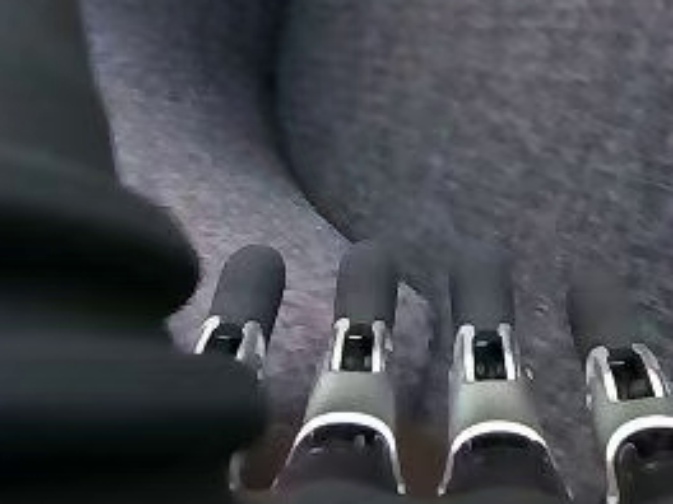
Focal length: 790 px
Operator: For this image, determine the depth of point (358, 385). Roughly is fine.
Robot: About 5 in.
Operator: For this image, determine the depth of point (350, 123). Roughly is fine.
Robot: About 23 in.
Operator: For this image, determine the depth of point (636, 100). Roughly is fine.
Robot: About 14 in.
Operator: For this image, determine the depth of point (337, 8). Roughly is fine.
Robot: About 25 in.
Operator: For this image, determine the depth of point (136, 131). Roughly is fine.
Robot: About 24 in.
